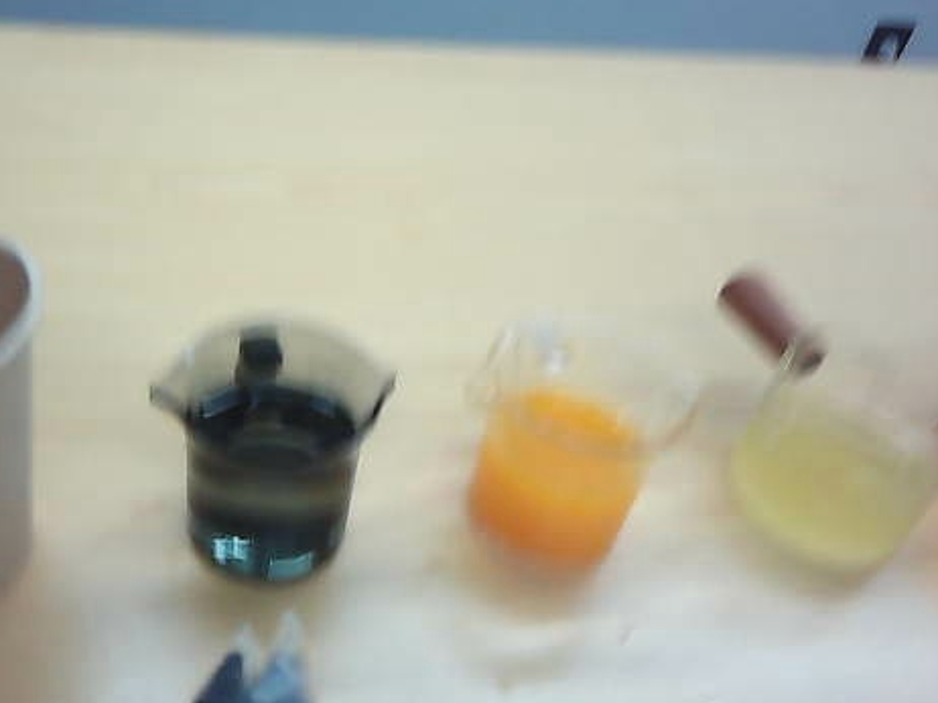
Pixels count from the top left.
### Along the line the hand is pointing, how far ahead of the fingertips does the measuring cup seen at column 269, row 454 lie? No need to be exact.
0.13 metres

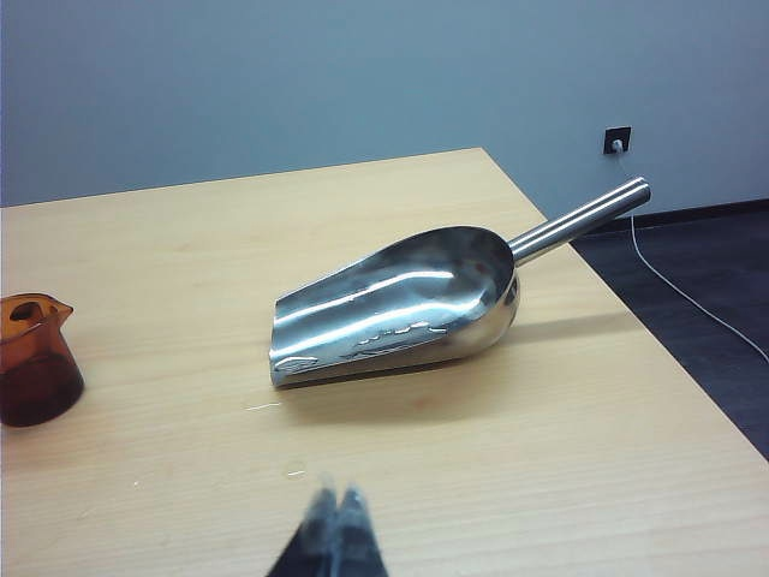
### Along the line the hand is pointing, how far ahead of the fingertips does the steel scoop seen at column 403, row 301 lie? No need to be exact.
0.25 metres

